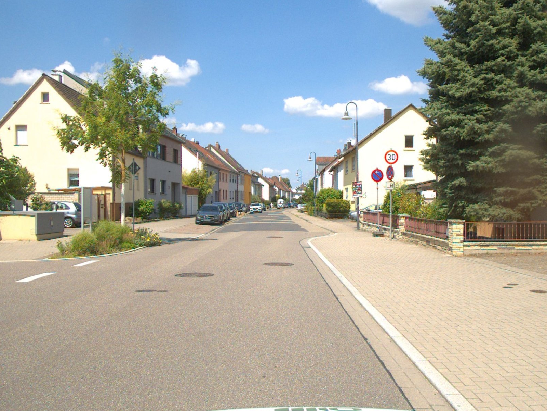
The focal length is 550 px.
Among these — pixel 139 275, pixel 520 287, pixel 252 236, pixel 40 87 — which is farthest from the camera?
pixel 40 87

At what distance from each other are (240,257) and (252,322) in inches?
343

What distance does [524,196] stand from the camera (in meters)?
16.3

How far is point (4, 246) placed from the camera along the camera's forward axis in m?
19.9

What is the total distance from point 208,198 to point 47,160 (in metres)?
37.8

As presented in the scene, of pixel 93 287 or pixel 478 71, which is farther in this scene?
pixel 478 71

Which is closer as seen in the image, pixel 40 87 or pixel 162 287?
pixel 162 287

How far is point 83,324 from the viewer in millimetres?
7244

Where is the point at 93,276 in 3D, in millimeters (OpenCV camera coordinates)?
(-3829, 1440, 11865)

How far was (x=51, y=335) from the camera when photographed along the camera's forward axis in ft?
21.9

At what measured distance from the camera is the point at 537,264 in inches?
510

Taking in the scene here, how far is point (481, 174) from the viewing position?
1719cm

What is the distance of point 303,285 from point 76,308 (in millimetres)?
4143

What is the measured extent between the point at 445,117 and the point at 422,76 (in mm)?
1907

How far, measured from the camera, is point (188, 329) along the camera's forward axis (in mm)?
6899

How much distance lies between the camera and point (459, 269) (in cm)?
1246

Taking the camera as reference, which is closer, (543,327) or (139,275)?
(543,327)

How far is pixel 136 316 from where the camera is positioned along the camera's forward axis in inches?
299

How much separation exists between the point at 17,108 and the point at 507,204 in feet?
115

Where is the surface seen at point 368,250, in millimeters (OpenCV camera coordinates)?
(3114, 1400, 18045)

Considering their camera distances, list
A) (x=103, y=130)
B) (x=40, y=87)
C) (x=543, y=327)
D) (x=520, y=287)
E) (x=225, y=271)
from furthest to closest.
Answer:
(x=40, y=87), (x=103, y=130), (x=225, y=271), (x=520, y=287), (x=543, y=327)

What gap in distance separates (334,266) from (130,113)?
1018 centimetres

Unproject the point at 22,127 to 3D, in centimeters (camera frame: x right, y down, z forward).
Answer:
(-1788, -531, 3981)
